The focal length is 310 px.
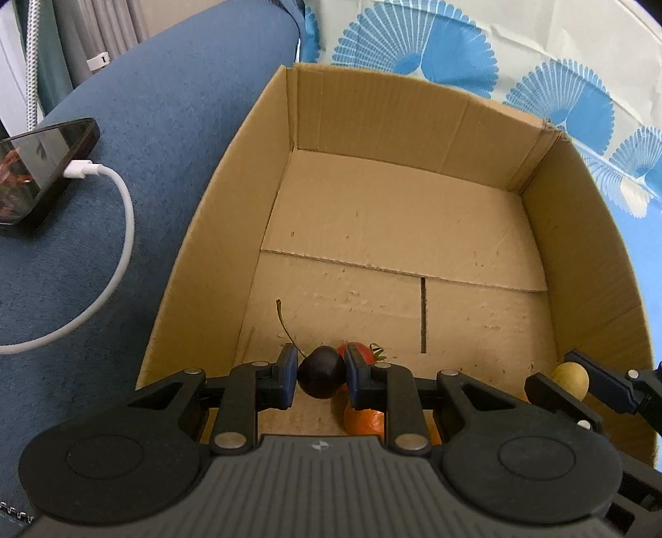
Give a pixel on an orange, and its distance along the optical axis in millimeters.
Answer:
(364, 419), 156 millimeters

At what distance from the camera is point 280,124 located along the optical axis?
0.242 meters

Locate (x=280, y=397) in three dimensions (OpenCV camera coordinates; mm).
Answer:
(-14, 40, 96)

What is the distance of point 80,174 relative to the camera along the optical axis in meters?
0.106

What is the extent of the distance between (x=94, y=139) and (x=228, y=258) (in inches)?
4.26

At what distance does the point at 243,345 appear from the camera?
206mm

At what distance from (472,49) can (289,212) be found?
0.408 metres

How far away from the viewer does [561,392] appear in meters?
0.104

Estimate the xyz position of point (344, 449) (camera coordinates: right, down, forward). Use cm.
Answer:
(0.5, 3.6, 5.8)

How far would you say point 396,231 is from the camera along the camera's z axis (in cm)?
26.1

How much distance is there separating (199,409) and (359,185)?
0.249 metres

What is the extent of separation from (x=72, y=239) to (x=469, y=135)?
1.046 ft

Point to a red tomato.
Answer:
(364, 352)

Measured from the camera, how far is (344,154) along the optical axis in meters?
0.301

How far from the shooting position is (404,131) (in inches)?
10.45

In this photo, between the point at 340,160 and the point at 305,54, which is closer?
the point at 340,160

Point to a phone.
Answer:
(37,169)

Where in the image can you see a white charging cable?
[129, 231]

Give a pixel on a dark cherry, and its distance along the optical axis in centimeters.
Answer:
(320, 374), 13.4 centimeters

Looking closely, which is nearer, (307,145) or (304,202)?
(304,202)

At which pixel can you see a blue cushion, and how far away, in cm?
(123,145), 14.3 cm

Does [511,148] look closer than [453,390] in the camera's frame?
No

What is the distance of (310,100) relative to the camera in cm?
24.9
